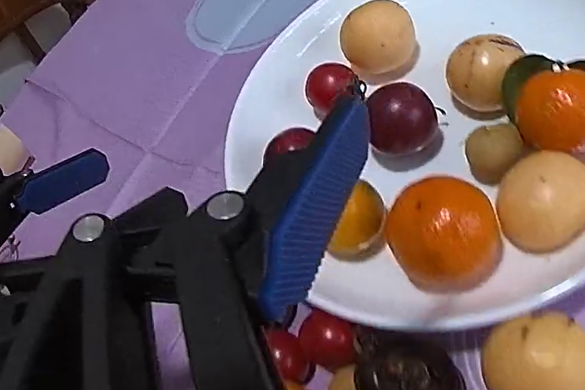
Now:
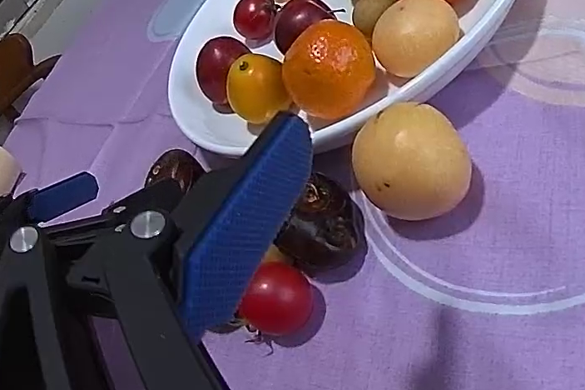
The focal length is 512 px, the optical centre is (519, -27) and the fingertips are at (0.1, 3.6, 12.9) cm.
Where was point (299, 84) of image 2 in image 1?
[408, 243]
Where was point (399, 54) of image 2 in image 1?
[528, 226]
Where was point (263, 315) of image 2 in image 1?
out of view
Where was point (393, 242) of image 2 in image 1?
out of view
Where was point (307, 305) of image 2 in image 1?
out of view
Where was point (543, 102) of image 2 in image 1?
out of view
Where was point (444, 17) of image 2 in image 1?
[583, 190]
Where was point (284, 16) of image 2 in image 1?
[375, 103]
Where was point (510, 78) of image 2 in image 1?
out of view
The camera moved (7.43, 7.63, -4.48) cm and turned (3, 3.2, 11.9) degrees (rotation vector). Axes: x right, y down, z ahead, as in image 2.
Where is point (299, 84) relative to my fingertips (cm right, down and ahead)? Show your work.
In image 1: (408, 243)
Lens distortion: too large to triangulate
Estimated depth ≈ 22.1 cm
Right of the camera ≈ -10.4 cm
Down from the camera ≈ 5.2 cm
Offset = (right, down, depth) − fingertips = (-10.4, 5.2, 22.1) − (0.1, 3.6, 12.9) = (-10.5, 1.6, 9.2) cm
Between the fingers? no
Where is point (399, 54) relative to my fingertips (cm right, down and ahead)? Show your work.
In image 1: (528, 226)
Lens distortion: too large to triangulate
Estimated depth ≈ 23.5 cm
Right of the camera ≈ -5.7 cm
Down from the camera ≈ 3.8 cm
Offset = (right, down, depth) − fingertips = (-5.7, 3.8, 23.5) − (0.1, 3.6, 12.9) = (-5.8, 0.2, 10.6) cm
Between the fingers? no
